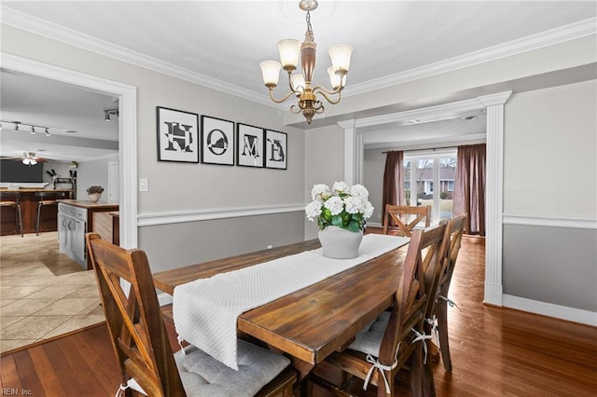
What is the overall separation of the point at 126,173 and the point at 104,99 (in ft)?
5.90

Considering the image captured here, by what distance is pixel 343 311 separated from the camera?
1004 mm

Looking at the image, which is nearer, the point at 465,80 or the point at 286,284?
the point at 286,284

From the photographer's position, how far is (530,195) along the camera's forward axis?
2629 millimetres

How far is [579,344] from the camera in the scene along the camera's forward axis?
2117 mm

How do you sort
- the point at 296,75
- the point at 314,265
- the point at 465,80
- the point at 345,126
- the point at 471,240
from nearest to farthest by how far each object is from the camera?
the point at 314,265 < the point at 296,75 < the point at 465,80 < the point at 345,126 < the point at 471,240

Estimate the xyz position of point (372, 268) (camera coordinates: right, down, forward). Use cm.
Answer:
(39, 37, 152)

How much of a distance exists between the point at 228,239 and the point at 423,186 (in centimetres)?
590

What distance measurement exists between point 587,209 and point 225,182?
333cm

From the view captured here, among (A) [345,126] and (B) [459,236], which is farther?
(A) [345,126]

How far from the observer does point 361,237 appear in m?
1.69

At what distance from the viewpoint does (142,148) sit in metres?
2.57

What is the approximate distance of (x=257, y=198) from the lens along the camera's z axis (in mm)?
3637

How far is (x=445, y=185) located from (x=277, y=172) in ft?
17.0

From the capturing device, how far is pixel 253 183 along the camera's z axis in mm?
3568

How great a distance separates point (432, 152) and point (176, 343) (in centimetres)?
694

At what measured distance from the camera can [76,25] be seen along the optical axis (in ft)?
6.67

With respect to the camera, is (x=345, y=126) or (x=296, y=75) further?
(x=345, y=126)

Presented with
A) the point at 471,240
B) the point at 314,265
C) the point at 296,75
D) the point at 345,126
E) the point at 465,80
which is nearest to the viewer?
the point at 314,265

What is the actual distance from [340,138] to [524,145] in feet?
6.47

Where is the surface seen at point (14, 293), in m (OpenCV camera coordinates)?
(-3.07, 1.02, 3.15)

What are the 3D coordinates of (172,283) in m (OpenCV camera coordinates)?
(-0.55, 0.37, 1.26)

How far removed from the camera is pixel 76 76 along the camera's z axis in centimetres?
219
